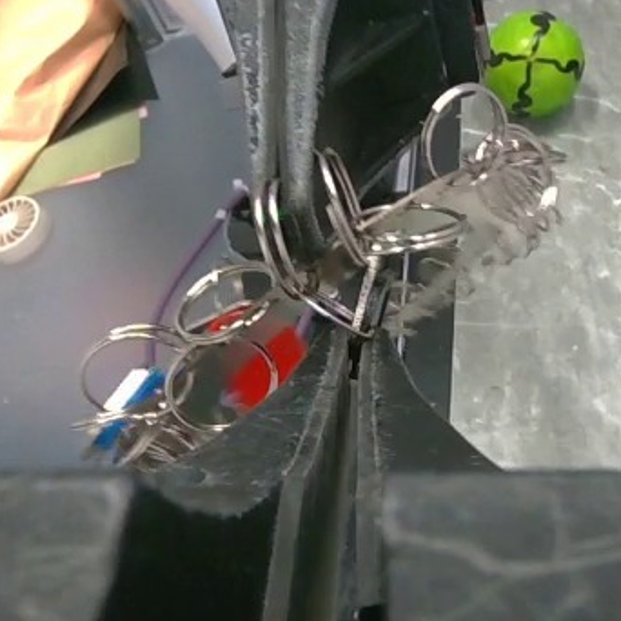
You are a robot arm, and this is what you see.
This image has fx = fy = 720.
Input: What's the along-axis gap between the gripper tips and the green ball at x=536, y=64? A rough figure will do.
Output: around 37 centimeters
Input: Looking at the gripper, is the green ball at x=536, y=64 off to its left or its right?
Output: right
